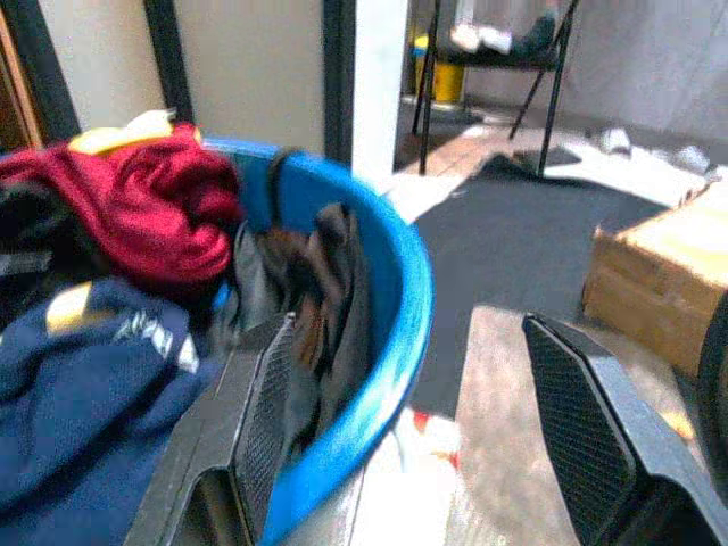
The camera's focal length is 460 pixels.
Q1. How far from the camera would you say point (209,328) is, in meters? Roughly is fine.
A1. About 0.27 m.

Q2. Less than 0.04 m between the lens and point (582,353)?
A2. No.

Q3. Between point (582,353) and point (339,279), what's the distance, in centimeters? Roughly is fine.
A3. About 19 cm.

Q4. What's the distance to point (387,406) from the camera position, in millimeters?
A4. About 143 mm.

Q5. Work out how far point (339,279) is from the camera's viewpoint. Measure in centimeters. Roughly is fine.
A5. About 27 cm.

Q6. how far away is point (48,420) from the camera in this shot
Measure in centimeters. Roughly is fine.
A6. About 16 cm.

